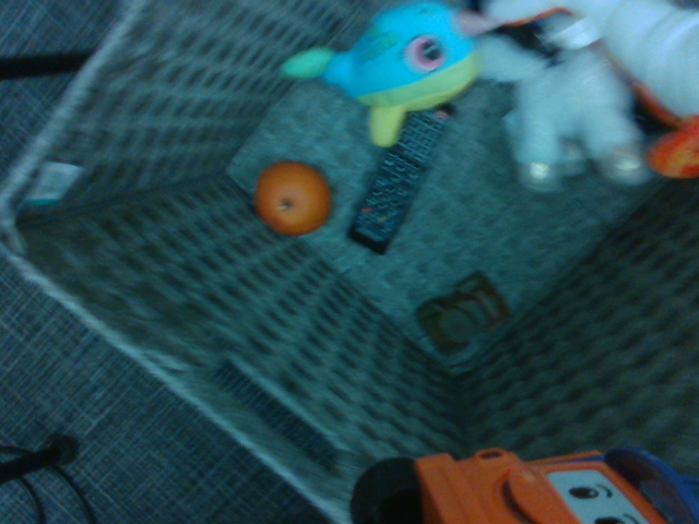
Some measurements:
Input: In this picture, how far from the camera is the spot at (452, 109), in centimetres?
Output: 42.5
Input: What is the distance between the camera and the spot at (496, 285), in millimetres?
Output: 449
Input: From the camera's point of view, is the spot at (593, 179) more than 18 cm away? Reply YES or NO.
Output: YES
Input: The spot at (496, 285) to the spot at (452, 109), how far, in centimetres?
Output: 12.1
